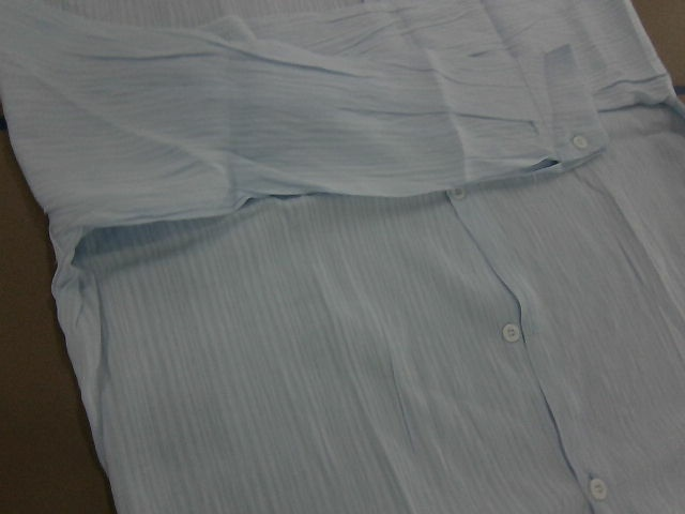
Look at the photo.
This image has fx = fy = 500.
Of the point at <298, 208> and the point at <658, 243>, the one nearer the lens is the point at <298, 208>.
Given the point at <71, 341> and the point at <660, 424>, the farther one from the lens is the point at <660, 424>.
Going straight from the point at <383, 206> to the point at <658, 243> covers 23.7 cm.
The real-world distance between the point at <474, 245> and the point at <660, 424> is approximately 18.0 cm.
The difference in camera distance, the point at <383, 206> minus the point at <120, 310>, is 6.0 cm.
As the crow flies, the point at <298, 208> to the point at <71, 341> is 15.5 cm.
The scene depth at the point at <474, 245> is 35.8 cm.
